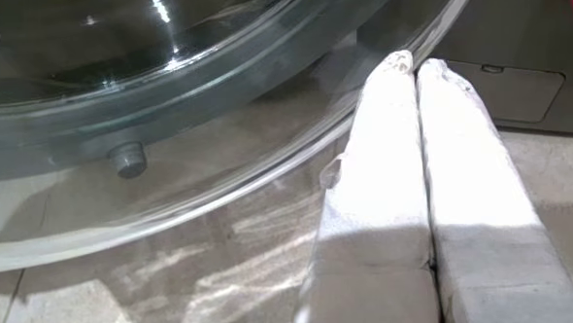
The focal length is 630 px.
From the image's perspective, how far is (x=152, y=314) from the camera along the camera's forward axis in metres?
0.729

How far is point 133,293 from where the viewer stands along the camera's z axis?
74.2 centimetres

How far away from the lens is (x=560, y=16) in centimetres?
57.1

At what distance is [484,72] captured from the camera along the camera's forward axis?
2.195 feet

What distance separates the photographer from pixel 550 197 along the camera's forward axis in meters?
0.745

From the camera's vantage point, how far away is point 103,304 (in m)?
0.740

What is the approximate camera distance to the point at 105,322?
2.396 ft

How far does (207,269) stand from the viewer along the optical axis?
0.746 m
